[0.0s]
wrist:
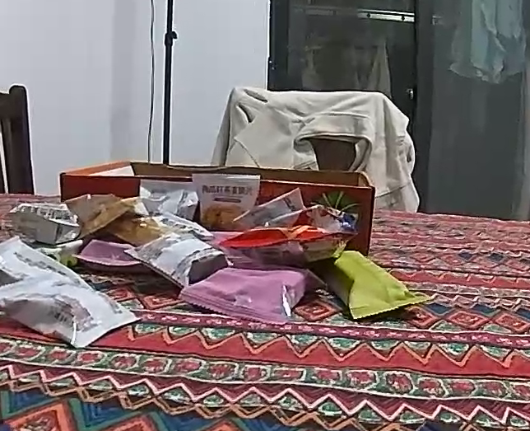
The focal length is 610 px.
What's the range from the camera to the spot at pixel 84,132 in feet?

6.6 ft, roughly.

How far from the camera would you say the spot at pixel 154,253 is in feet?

The depth is 1.5 ft.

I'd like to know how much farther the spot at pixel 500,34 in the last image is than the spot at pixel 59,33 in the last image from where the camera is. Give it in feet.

2.9 ft behind.

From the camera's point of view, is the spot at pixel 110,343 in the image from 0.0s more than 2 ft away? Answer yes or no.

no

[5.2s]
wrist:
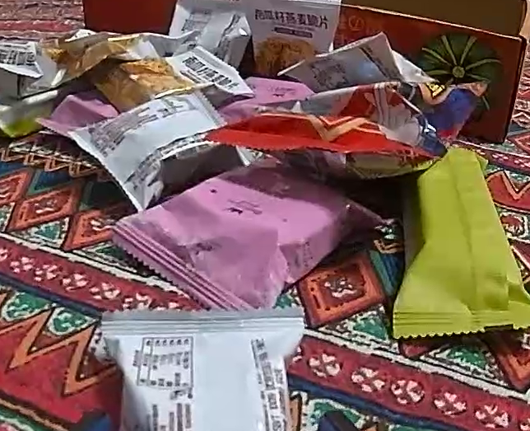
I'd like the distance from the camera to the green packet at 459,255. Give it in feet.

Approximately 0.7 ft.

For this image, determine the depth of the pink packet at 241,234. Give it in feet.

Estimated at 0.7 ft.

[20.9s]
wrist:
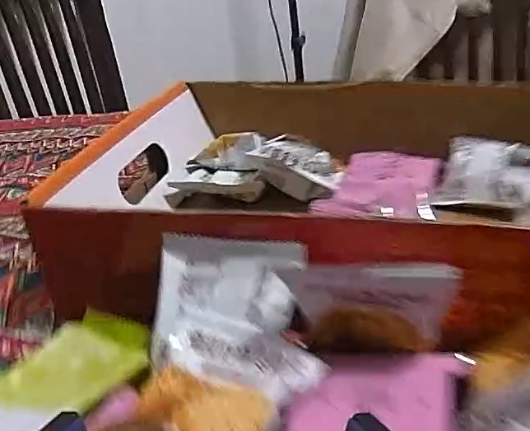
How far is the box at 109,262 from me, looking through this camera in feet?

Estimated at 0.9 ft.

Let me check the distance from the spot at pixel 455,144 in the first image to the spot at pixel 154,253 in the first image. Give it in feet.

It's about 8.2 ft.

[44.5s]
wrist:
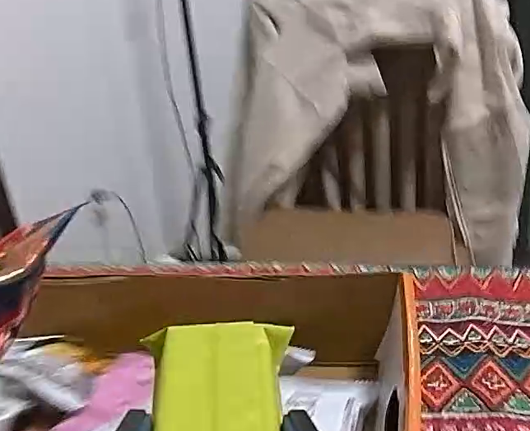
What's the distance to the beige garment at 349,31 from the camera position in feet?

About 3.4 ft from the camera.

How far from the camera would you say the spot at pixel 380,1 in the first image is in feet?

7.8 ft.

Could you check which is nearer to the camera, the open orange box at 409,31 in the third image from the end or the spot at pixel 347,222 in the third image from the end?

The spot at pixel 347,222 in the third image from the end, by the look of it.

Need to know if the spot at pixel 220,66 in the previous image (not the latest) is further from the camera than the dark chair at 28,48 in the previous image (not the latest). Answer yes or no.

yes

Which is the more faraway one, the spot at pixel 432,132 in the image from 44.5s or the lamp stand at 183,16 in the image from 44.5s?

The lamp stand at 183,16 in the image from 44.5s is further.

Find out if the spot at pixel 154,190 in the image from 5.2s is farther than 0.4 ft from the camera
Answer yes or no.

yes

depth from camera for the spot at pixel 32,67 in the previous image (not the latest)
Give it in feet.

About 3.2 ft from the camera.

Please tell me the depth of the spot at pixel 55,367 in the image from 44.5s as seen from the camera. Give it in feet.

Roughly 1.1 ft.

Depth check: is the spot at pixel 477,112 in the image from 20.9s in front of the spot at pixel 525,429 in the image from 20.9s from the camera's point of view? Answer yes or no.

no

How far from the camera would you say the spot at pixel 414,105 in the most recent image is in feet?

I'd say 3.5 ft.

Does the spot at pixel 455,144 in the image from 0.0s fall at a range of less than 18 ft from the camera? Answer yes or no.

yes

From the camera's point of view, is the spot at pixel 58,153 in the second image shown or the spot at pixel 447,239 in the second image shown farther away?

That's the spot at pixel 58,153 in the second image shown.

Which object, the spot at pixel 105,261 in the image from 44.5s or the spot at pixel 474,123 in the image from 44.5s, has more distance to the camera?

The spot at pixel 105,261 in the image from 44.5s, I'd say.

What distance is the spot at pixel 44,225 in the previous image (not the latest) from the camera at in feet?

0.9 ft from the camera.

